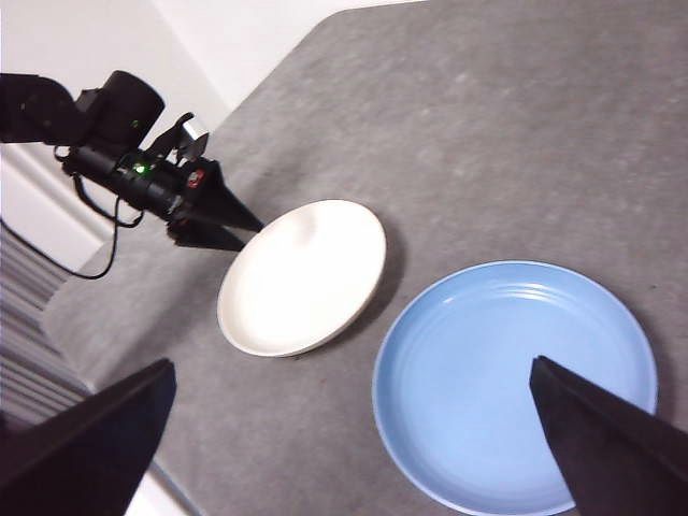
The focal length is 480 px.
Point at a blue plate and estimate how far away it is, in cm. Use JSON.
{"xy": [516, 381], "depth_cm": 36.8}
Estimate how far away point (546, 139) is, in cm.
51.0
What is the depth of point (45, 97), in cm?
40.9
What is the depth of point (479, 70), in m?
0.633
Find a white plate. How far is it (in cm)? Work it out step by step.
Location: (303, 275)
Opposite edges: (235, 347), (371, 211)
Apparent size = sqrt((371 - 235)**2 + (347 - 211)**2) = 192 px
Real size ~ 19.8 cm
Distance = focal length * real size / apparent size = 480 * 19.8 / 192 = 49.5 cm
